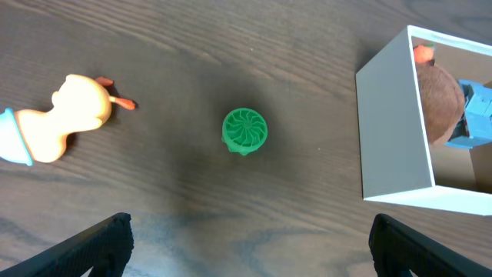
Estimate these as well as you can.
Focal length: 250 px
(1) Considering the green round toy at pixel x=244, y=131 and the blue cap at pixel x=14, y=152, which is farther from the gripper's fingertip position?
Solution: The blue cap
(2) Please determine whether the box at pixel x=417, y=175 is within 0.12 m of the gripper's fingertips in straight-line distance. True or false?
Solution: False
